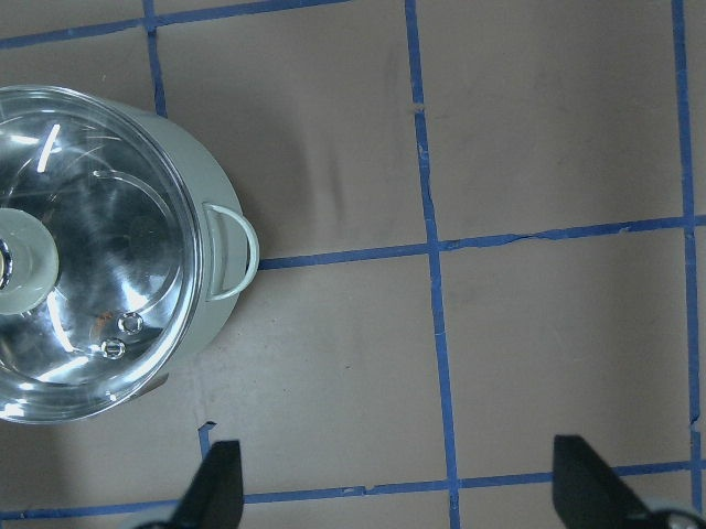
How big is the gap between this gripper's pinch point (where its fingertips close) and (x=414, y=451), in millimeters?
374

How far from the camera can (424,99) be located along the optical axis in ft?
1.55

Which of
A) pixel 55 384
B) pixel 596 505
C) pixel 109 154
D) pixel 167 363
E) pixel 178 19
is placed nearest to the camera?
pixel 596 505

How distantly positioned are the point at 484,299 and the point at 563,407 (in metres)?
0.13

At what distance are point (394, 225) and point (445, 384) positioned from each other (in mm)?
162

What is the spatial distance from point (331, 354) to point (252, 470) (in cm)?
14.6

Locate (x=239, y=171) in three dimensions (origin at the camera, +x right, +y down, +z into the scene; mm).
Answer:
(-109, -89, 487)

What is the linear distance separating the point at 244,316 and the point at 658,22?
46.5 cm

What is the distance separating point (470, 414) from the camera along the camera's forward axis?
1.646 ft

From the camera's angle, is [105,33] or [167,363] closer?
[167,363]

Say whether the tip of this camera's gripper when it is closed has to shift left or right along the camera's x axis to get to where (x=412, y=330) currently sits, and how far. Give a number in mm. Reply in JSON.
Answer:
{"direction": "right", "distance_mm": 43}

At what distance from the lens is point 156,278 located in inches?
18.10

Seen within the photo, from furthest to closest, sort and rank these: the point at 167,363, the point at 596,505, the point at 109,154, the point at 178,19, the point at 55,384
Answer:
1. the point at 178,19
2. the point at 109,154
3. the point at 55,384
4. the point at 167,363
5. the point at 596,505

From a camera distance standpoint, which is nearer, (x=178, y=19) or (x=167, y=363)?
(x=167, y=363)

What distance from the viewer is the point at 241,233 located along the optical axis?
16.48 inches

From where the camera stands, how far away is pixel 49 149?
42.9cm

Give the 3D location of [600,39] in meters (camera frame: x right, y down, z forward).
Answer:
(0.219, -0.202, 0.457)

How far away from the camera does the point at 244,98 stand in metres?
0.48

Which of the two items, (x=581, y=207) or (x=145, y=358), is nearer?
(x=145, y=358)

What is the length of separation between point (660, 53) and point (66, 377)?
58.1cm

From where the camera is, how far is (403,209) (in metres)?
0.48

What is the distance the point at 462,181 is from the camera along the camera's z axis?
0.48 meters

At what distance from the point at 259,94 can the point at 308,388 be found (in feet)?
0.94

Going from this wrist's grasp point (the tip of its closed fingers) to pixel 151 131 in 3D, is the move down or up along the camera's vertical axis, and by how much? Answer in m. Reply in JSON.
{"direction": "up", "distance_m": 0.153}

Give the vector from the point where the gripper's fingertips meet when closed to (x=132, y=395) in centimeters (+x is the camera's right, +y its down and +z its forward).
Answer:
(-17.7, 3.9, 22.0)

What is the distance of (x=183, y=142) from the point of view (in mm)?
408

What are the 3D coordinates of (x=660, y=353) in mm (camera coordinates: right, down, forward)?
(289, 84, 486)
